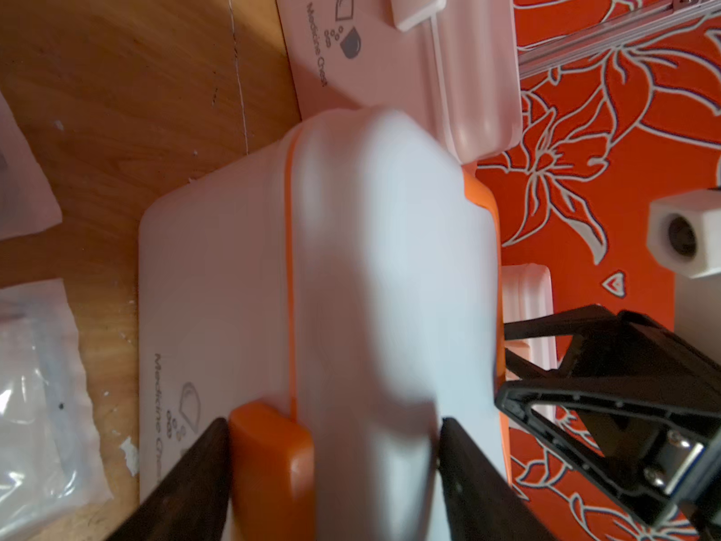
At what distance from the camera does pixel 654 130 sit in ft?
1.858

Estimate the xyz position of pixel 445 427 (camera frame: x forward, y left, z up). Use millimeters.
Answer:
(93, -25, -43)

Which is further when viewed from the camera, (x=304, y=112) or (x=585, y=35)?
(x=585, y=35)

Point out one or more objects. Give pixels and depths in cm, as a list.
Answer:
- orange latch [271,468]: 7.6 cm

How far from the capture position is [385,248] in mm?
85

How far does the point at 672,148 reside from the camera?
55.5cm

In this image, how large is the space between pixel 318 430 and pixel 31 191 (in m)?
0.153

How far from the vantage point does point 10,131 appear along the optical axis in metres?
0.115

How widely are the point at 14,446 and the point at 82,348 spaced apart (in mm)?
40

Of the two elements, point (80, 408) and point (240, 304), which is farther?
point (80, 408)

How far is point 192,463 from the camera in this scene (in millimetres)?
72

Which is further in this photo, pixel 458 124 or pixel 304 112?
pixel 304 112

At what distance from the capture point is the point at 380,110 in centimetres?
9.2

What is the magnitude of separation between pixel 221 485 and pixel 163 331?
80mm

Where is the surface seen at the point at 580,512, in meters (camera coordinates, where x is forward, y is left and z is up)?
(0.638, -0.428, -0.444)

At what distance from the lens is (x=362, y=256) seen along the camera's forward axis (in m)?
0.083

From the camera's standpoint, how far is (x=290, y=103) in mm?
255
